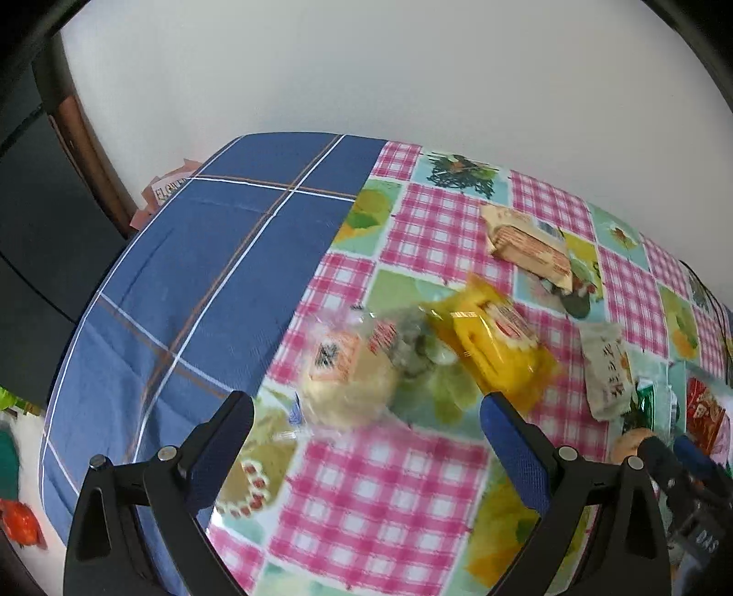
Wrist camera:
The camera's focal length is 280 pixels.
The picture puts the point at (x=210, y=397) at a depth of nineteen centimetres.
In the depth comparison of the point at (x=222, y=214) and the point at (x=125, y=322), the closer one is the point at (x=125, y=322).
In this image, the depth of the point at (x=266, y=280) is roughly twenty-four centimetres.
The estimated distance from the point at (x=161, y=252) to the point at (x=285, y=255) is seventeen centimetres.
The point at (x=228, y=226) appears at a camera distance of twenty-eight centimetres.
